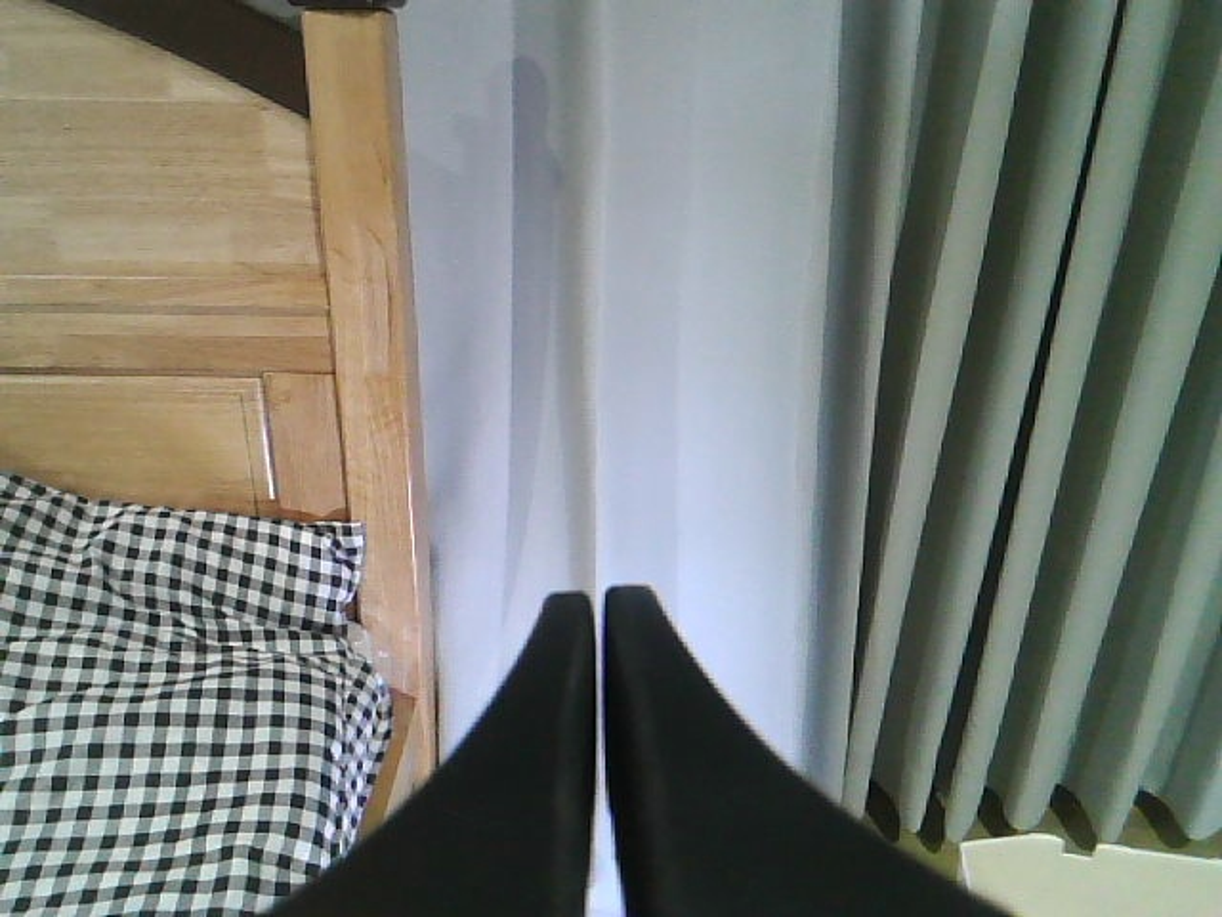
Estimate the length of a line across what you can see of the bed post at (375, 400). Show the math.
True size ≈ 7.1 cm
Edges: (339, 404), (419, 397)
Size in the image = √((419 - 339)² + (404 - 397)²) = 80 px
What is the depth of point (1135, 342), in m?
1.037
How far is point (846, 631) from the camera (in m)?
1.140
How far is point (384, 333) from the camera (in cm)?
80.8
